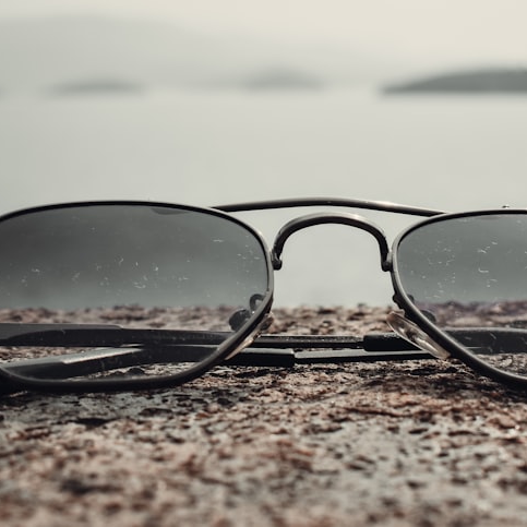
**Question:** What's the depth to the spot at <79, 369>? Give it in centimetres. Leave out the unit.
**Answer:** 18.7

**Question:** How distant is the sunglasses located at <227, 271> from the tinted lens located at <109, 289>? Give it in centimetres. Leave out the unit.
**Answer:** 2.3

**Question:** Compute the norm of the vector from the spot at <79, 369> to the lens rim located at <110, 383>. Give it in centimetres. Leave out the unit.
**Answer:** 0.9

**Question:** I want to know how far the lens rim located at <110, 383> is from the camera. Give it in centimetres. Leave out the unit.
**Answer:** 18.1

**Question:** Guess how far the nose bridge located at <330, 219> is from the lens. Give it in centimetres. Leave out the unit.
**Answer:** 21.3

